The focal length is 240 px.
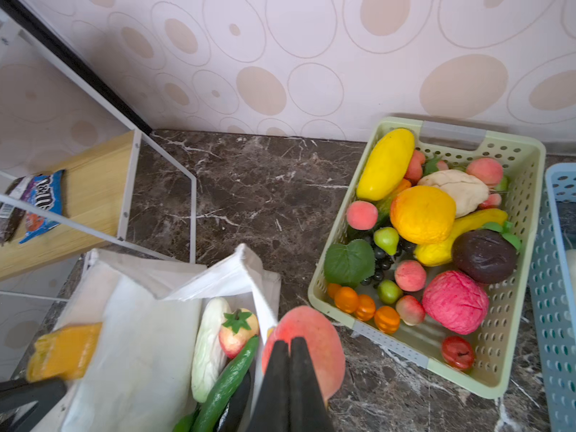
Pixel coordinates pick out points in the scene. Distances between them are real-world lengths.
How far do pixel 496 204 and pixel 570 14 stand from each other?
201 mm

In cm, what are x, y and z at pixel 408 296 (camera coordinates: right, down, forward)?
(16.4, 10.2, 32.6)

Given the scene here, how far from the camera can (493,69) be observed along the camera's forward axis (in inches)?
12.26

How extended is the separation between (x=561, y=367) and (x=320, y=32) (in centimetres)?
47.5

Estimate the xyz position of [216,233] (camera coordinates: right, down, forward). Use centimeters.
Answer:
(-14.5, 3.4, 49.4)

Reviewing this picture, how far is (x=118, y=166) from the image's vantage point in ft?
1.32

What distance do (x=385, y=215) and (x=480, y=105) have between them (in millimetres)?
212

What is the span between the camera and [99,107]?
0.63 m

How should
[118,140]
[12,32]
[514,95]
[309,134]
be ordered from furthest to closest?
[309,134], [118,140], [514,95], [12,32]

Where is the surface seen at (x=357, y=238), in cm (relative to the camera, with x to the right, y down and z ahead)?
(10.5, 3.1, 36.3)

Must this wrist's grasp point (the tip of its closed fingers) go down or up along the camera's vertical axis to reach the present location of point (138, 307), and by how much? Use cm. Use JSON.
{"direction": "down", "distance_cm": 4.1}

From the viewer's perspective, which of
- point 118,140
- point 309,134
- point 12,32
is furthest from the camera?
point 309,134

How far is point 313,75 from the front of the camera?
407 millimetres

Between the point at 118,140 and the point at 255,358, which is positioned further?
the point at 118,140

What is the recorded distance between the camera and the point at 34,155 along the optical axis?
0.54 m

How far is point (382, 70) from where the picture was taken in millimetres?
362

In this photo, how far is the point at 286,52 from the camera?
38.7cm

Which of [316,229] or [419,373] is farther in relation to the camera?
[316,229]

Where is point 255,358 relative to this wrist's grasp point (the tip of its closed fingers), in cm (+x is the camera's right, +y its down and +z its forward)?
(-4.5, 13.8, 24.8)

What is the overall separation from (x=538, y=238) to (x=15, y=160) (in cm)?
91.4

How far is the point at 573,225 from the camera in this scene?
0.30 m

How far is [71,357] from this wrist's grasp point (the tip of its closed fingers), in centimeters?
21.0

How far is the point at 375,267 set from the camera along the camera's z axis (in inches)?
13.98

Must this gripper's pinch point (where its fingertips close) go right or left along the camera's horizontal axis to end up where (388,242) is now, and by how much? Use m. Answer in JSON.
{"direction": "right", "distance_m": 0.131}

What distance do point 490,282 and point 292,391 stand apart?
1.014 feet

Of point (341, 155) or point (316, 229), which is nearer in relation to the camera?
point (316, 229)

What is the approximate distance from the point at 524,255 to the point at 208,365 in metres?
0.41
